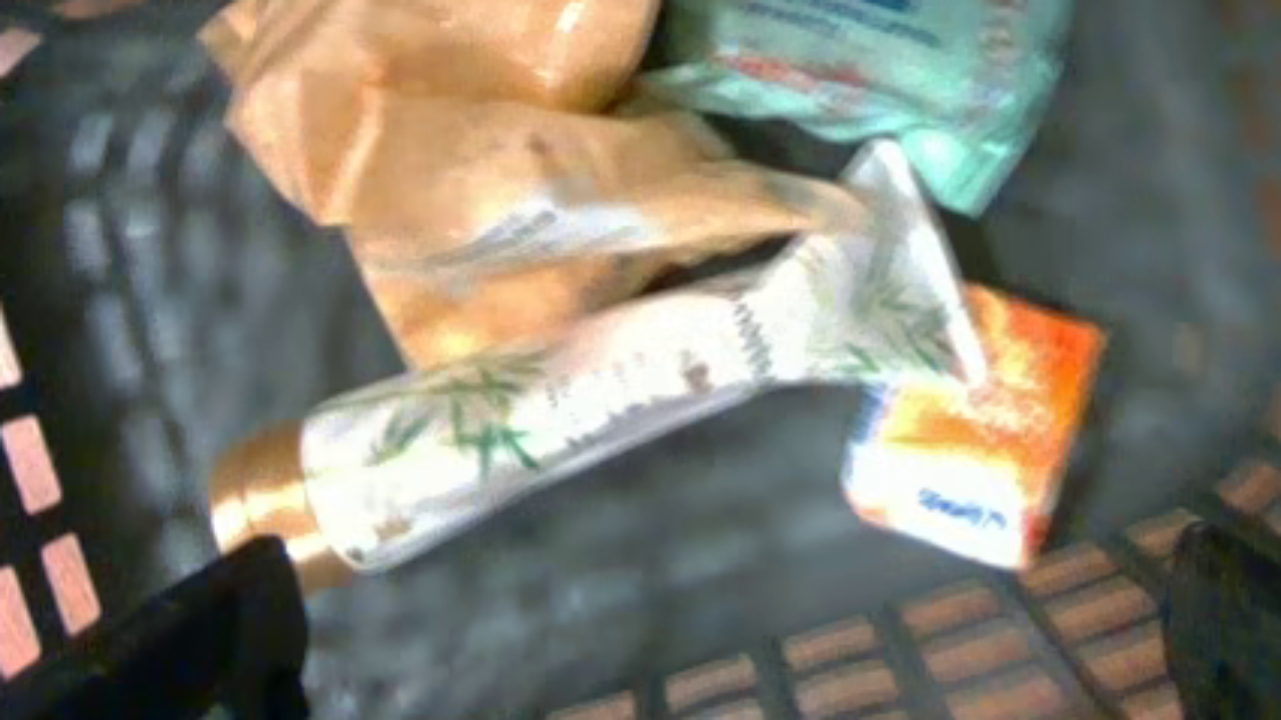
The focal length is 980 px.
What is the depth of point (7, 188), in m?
0.287
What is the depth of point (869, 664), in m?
0.271
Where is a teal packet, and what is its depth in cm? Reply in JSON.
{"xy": [848, 28], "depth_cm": 27.6}
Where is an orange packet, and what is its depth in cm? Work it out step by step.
Position in the image: (956, 453)
Opposite edges: (929, 540), (1014, 298)
Apparent size = √((1014 - 929)² + (540 - 298)²) = 256 px
Real size ≈ 7.6 cm
Depth = focal length · real size / apparent size = 980 · 7.6 / 256 = 29.1 cm
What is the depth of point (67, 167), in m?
0.292
